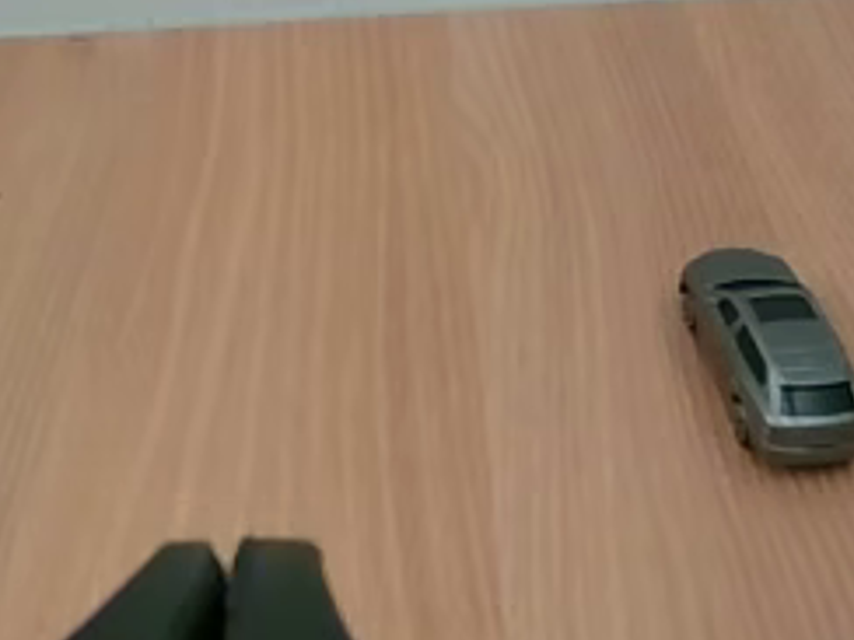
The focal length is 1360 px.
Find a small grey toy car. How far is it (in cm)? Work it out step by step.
Pixel: (778, 361)
Opposite edges: (722, 383), (832, 329)
Size in pixels = √((832 - 722)² + (383 - 329)²) = 123 px
Physical size ≈ 2.7 cm
Distance from the camera = focal length · physical size / size in pixels = 1360 · 2.7 / 123 = 29.9 cm
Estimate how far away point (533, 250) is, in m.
0.370
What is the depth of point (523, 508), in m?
0.294
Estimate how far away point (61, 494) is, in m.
0.304
